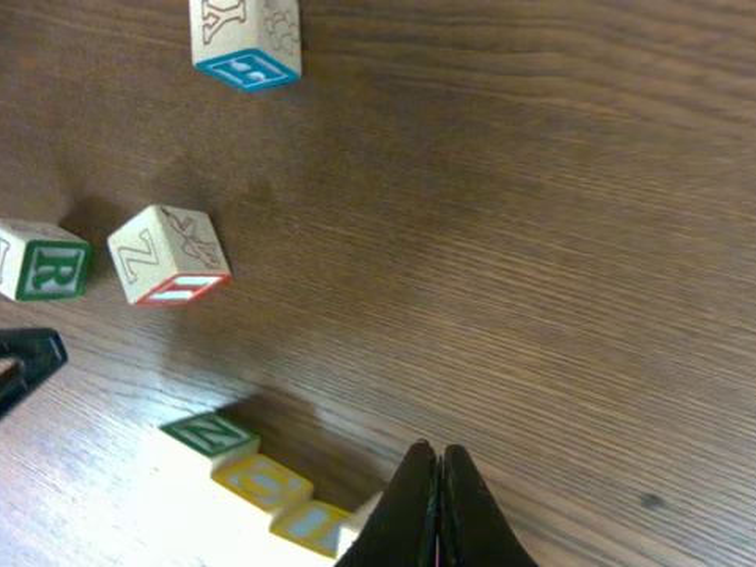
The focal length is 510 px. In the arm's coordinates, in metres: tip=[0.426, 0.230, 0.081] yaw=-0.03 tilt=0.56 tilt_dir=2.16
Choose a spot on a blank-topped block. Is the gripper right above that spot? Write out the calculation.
Blank-topped block: pixel (35, 257)
Where the gripper would land: (524, 388)
Error right in the picture ≈ -0.219 m
Error up in the picture ≈ 0.048 m
Picture right, in the arm's axes = (cos(yaw), sin(yaw)) = (cos(-0.03), sin(-0.03)) = (1.000, -0.030)
Picture up, in the arm's axes = (-sin(yaw), cos(yaw)) = (0.030, 1.000)
Move = error right · picture right + error up · picture up = -0.219 · (1.000, -0.030) + 0.048 · (0.030, 1.000) = (-0.218, 0.055) m
New position = tip + move = (0.426, 0.230) + (-0.218, 0.055) = (0.208, 0.285) m
Distance to move = √((-0.218)² + 0.055²) = 0.225 m
Lined up (within 0.02 m)? 0.225 ≥ 0.02, so no
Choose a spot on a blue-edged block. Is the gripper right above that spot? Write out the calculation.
Blue-edged block: pixel (244, 68)
Where the gripper would land: (524, 388)
Error right in the picture ≈ -0.105 m
Error up in the picture ≈ 0.120 m
Picture right, in the arm's axes = (cos(yaw), sin(yaw)) = (cos(-0.03), sin(-0.03)) = (1.000, -0.030)
Picture up, in the arm's axes = (-sin(yaw), cos(yaw)) = (0.030, 1.000)
Move = error right · picture right + error up · picture up = -0.105 · (1.000, -0.030) + 0.120 · (0.030, 1.000) = (-0.101, 0.123) m
New position = tip + move = (0.426, 0.230) + (-0.101, 0.123) = (0.325, 0.353) m
Distance to move = √((-0.101)² + 0.123²) = 0.159 m
Lined up (within 0.02 m)? 0.159 ≥ 0.02, so no
